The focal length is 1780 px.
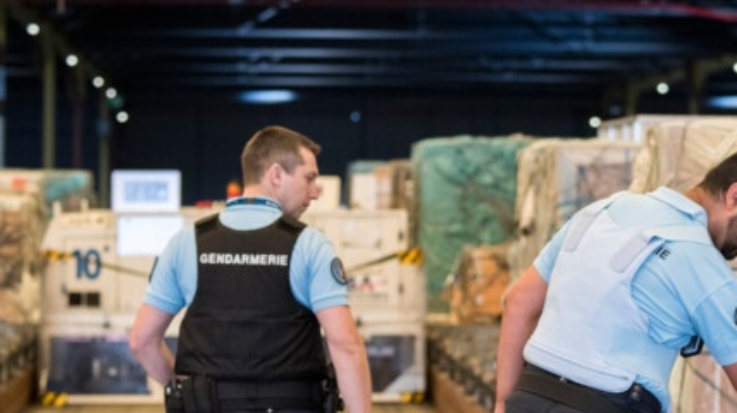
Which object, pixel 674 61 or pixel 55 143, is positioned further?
pixel 55 143

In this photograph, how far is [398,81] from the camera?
42494 millimetres

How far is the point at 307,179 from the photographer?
210 inches

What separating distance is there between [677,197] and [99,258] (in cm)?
1025

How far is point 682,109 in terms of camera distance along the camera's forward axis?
46221 mm

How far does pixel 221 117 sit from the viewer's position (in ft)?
152

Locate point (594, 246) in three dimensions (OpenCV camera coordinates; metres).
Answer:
(0.55, 0.10, 4.27)

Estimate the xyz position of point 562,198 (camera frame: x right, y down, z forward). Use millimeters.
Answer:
(1220, -49, 11157)

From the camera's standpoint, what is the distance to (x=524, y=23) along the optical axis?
108ft

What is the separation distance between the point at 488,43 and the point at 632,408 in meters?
30.2

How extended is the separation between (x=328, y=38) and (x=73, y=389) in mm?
21814

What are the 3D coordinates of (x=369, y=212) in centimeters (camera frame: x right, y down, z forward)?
(1, 5, 1425)

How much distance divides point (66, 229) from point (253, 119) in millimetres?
32439

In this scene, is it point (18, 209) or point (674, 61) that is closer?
point (18, 209)

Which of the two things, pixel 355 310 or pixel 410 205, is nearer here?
pixel 355 310

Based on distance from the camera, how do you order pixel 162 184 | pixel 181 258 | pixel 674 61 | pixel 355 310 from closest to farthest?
pixel 181 258 < pixel 355 310 < pixel 162 184 < pixel 674 61

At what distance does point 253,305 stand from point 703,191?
1459mm

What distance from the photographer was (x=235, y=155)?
4653cm

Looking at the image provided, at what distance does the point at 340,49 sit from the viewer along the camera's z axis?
3650 cm

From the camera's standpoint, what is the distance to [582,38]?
3305cm

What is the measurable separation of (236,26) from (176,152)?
13.8m

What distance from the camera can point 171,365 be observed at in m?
5.55

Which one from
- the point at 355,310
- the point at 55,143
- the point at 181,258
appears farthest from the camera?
the point at 55,143
